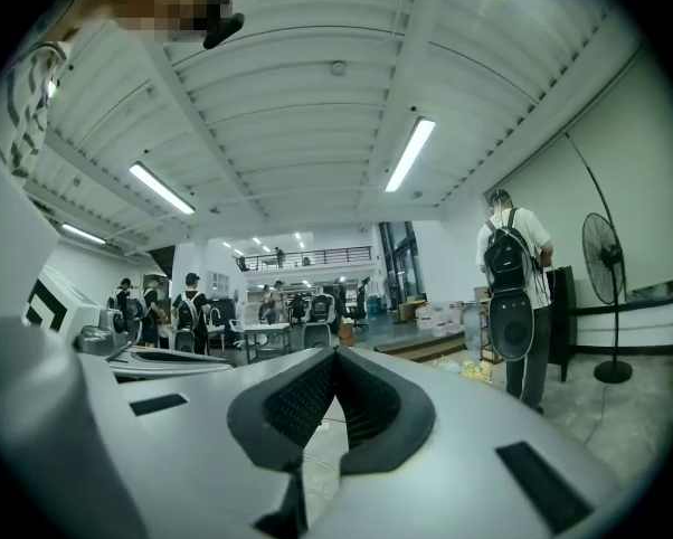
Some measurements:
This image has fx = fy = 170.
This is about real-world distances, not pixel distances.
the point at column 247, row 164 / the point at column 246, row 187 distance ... 0.47 m
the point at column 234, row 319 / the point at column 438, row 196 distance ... 4.88 m
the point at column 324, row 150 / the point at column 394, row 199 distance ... 1.78 m
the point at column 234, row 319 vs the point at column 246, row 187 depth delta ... 0.91 m
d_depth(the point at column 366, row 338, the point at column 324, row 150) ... 1.55 m
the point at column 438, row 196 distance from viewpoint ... 2.97 m
